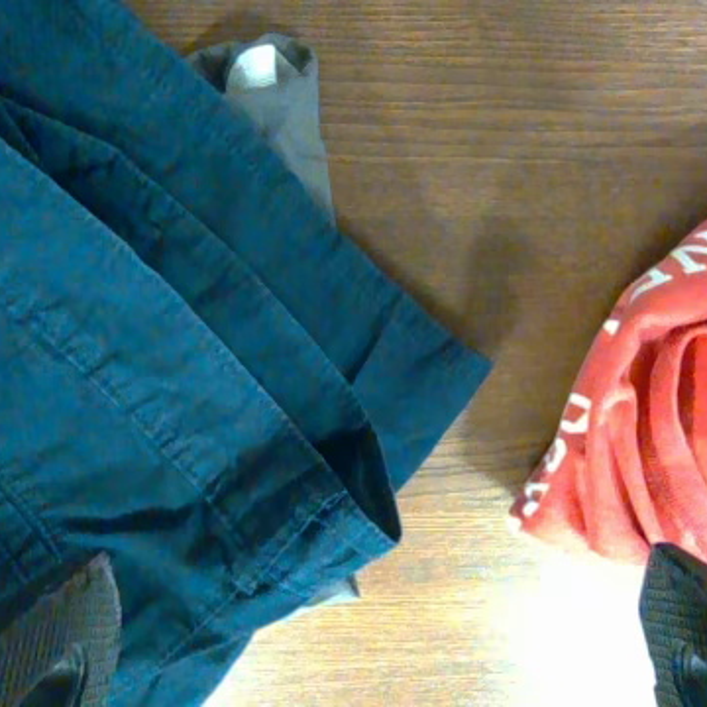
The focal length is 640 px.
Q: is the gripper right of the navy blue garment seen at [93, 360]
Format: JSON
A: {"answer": true}
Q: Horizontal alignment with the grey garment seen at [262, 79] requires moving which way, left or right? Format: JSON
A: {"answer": "left"}
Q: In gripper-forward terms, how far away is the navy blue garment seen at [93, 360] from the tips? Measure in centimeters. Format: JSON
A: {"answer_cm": 11.2}
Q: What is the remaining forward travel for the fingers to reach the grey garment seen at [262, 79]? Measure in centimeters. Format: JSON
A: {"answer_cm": 20.9}
